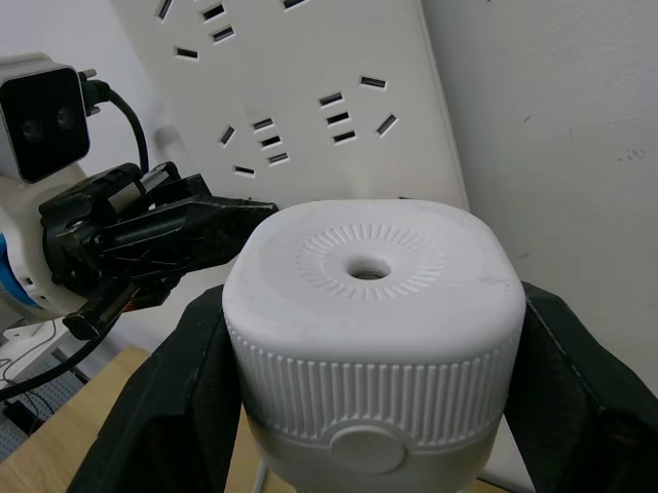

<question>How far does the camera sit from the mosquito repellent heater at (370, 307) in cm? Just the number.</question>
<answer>7.0</answer>
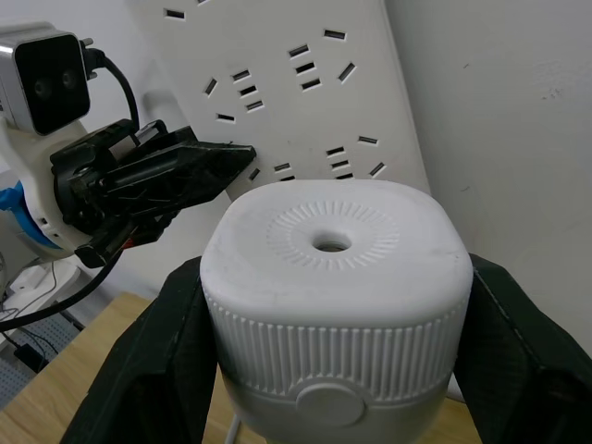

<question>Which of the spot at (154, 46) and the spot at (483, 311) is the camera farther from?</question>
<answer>spot at (154, 46)</answer>
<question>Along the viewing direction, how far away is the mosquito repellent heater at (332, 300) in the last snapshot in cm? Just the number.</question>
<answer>6.4</answer>
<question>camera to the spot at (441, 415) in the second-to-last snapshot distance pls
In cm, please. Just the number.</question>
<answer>6.6</answer>
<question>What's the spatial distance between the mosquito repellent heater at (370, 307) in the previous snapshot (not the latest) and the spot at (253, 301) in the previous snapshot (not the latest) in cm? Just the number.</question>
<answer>2.1</answer>
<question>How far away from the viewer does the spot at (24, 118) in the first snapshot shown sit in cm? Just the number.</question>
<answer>16.2</answer>
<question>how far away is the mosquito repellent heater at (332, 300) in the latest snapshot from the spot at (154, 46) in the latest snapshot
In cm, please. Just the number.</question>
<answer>15.4</answer>
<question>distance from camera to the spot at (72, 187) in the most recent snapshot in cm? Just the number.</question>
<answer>19.5</answer>
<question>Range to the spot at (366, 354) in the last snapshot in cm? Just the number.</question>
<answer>6.4</answer>
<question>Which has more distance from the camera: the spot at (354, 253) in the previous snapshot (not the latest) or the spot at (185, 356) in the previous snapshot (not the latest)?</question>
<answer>spot at (354, 253) in the previous snapshot (not the latest)</answer>
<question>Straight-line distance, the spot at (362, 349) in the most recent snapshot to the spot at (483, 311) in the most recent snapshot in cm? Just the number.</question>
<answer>2.8</answer>
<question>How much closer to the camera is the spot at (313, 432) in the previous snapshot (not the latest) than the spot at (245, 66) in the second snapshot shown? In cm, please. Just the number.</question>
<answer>9.3</answer>
